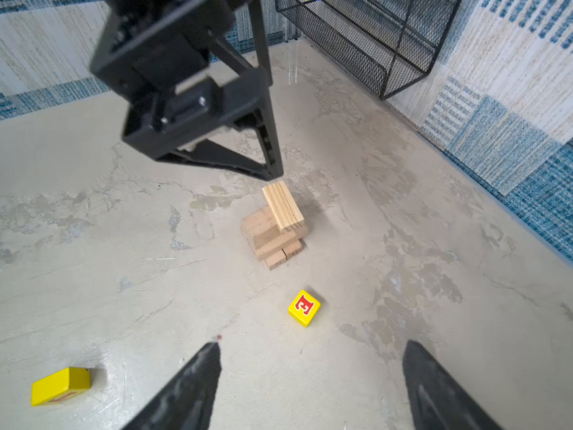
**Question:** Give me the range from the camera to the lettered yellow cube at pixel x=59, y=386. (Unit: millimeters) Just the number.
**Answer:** 226

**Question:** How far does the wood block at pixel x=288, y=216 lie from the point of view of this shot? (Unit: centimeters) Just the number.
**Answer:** 28.7

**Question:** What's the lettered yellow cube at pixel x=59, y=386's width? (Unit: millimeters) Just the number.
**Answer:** 27

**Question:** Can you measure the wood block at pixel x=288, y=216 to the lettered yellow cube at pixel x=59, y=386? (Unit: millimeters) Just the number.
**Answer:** 256

